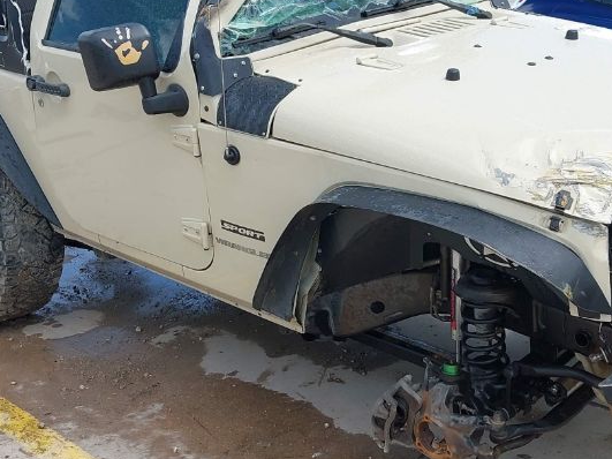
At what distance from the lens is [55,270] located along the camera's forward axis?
16.1 ft

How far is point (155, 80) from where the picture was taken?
3690 millimetres

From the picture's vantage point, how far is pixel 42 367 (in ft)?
15.5

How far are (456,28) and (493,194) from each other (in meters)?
1.61

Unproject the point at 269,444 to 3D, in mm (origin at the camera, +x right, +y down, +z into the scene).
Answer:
(-144, 846, 3909)

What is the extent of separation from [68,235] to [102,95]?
0.90 metres

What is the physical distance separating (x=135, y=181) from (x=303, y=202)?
98 centimetres

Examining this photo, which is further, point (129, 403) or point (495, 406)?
point (129, 403)

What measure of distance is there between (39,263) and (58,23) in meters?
1.20

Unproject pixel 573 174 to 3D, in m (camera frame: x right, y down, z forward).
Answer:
(0.76, -0.15, 2.74)

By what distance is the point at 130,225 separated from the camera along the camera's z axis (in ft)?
13.5

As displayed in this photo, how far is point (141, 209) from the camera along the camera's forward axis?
13.2ft

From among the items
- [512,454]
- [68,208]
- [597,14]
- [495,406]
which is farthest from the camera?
[597,14]

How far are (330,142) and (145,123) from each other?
97 centimetres

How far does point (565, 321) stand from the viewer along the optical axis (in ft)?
10.1

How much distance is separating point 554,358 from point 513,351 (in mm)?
1191

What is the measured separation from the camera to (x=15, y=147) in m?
4.60

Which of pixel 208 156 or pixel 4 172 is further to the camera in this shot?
pixel 4 172

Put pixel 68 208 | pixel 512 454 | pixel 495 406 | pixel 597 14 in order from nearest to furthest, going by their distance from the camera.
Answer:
pixel 495 406
pixel 512 454
pixel 68 208
pixel 597 14

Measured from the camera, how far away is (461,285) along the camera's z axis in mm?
2984

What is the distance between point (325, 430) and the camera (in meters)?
4.00

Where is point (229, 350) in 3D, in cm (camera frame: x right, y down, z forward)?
(-37, 58, 478)
